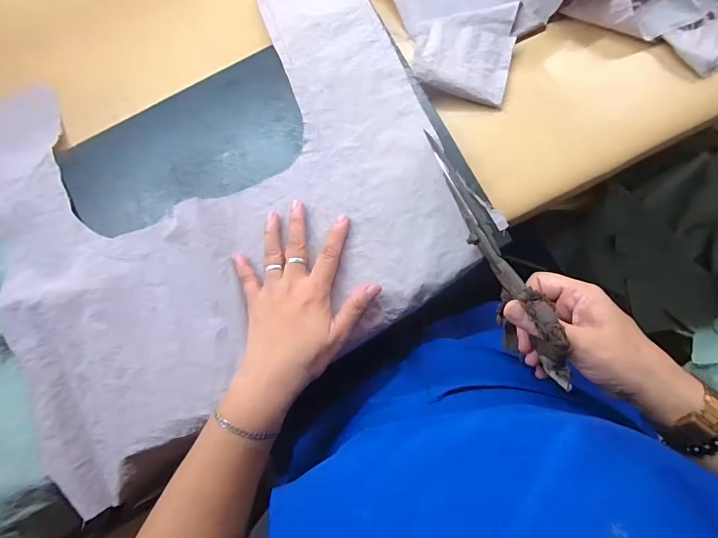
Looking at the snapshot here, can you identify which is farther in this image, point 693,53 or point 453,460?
point 693,53

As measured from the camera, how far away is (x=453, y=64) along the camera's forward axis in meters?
0.37

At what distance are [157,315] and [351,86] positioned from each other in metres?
0.29

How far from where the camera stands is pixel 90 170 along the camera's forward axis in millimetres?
393

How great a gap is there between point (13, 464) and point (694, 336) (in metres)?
0.88

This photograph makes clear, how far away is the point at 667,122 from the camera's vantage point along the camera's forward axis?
0.36 meters

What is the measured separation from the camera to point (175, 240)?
1.190 ft

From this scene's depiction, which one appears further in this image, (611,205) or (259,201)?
(611,205)

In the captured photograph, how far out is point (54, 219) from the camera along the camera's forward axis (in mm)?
385

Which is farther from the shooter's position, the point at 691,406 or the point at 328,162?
the point at 328,162

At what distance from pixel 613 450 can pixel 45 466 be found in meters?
0.46

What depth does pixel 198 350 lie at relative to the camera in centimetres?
35.3

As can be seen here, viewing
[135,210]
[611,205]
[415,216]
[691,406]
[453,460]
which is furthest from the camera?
[611,205]

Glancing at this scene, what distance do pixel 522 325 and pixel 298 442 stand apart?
0.899 feet

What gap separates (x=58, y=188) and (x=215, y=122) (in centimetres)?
17.1

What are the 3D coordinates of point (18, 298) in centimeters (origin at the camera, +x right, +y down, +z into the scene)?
(-31.7, 2.7, 36.3)

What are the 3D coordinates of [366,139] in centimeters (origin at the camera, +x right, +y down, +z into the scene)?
(0.8, -12.8, 36.3)

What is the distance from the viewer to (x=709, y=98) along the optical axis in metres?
0.36

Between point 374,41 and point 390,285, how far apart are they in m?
0.24

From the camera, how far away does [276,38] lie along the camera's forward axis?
373 mm

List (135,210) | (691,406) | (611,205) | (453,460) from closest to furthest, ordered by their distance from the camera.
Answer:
(453,460) → (691,406) → (135,210) → (611,205)

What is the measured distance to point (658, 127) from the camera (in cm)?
36.5

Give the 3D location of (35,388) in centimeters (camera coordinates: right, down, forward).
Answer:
(-29.8, 10.9, 36.1)
